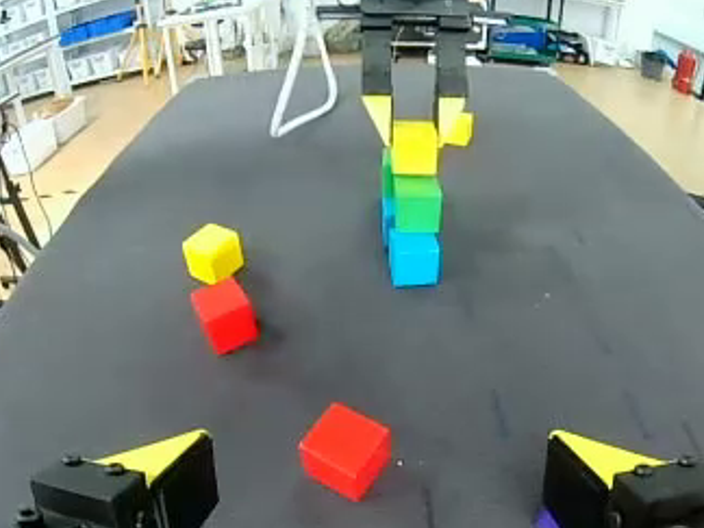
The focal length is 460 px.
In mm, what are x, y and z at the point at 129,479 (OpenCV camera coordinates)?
(-42, 39, 71)

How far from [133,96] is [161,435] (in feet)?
13.683

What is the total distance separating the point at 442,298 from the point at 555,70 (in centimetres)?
409.6

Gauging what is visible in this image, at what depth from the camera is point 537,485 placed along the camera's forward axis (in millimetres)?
191

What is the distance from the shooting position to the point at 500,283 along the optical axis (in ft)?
1.016

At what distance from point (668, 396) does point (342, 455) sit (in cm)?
19.7

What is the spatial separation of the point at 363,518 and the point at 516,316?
163 mm

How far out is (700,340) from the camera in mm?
249

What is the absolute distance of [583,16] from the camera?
378.8 centimetres

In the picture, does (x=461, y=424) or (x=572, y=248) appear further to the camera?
(x=572, y=248)

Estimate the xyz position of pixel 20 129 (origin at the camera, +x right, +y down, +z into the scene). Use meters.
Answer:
(-2.487, -1.006, 2.655)

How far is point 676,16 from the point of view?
3.323m

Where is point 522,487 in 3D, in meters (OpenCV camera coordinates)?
(0.081, 0.109, 0.193)

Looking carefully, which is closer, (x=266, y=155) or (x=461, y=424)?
(x=461, y=424)

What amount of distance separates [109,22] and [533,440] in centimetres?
508.3

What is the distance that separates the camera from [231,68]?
3.489 m

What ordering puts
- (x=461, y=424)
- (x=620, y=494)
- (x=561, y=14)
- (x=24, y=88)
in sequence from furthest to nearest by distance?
(x=24, y=88)
(x=561, y=14)
(x=461, y=424)
(x=620, y=494)

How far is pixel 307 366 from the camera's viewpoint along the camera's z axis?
264mm

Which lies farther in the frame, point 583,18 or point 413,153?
point 583,18

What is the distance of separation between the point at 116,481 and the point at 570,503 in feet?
0.296

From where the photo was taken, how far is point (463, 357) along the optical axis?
0.858 feet

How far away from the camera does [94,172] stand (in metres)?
2.405

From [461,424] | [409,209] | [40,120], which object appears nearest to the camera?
[461,424]
